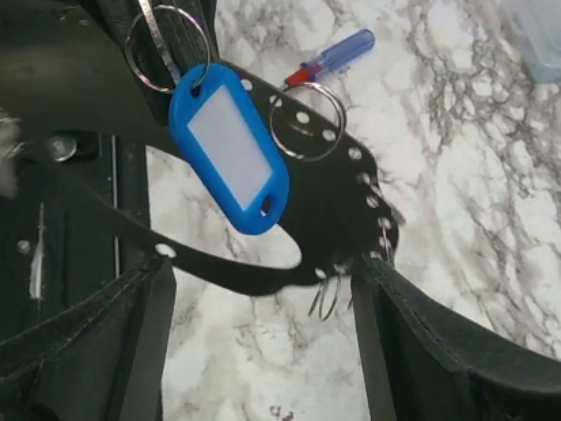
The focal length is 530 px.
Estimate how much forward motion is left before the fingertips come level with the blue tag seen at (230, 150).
Looks like 0.3 inches.
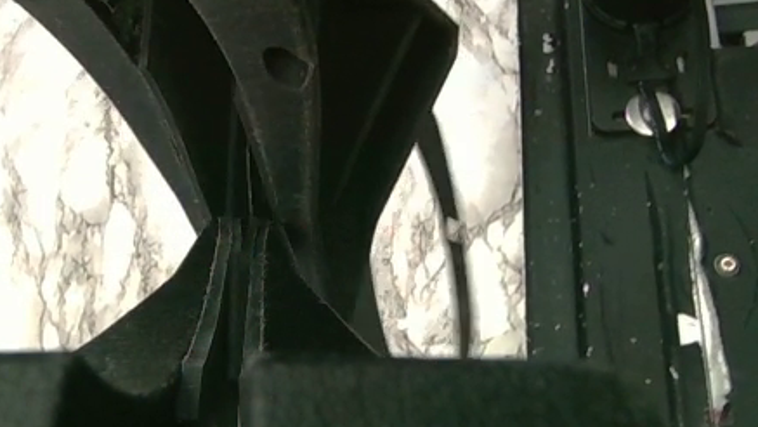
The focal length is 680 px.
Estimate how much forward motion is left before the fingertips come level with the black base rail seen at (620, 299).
Looks like 4.1 inches.
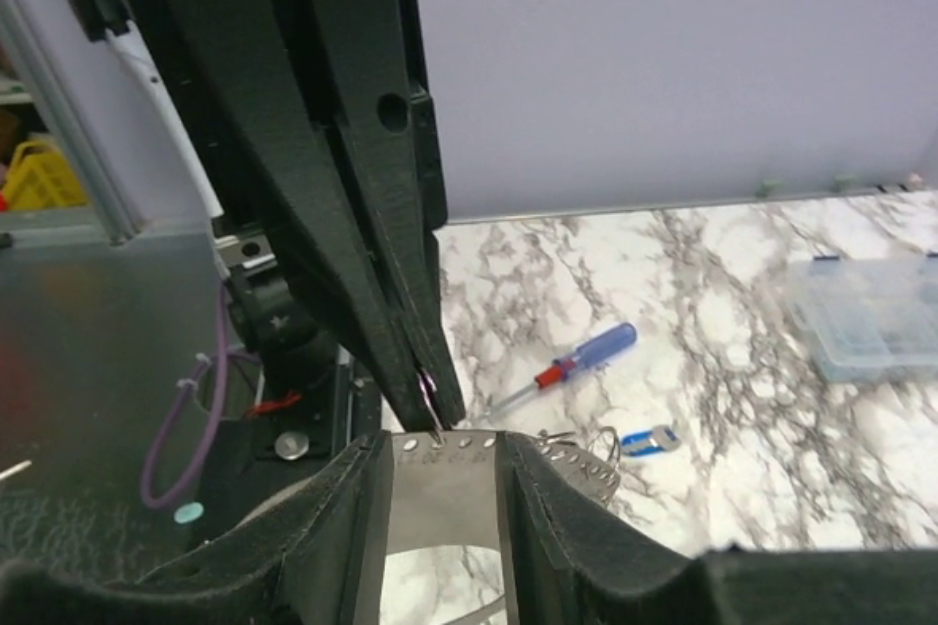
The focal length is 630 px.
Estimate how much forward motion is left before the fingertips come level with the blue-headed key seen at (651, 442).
Looks like 8.7 inches.
